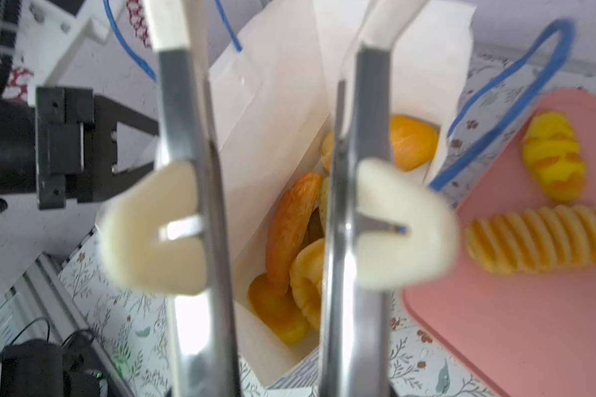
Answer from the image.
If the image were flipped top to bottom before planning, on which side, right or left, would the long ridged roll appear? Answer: Right
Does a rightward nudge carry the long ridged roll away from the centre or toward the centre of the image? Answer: Away from the centre
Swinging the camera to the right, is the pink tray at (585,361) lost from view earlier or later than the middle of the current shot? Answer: Later
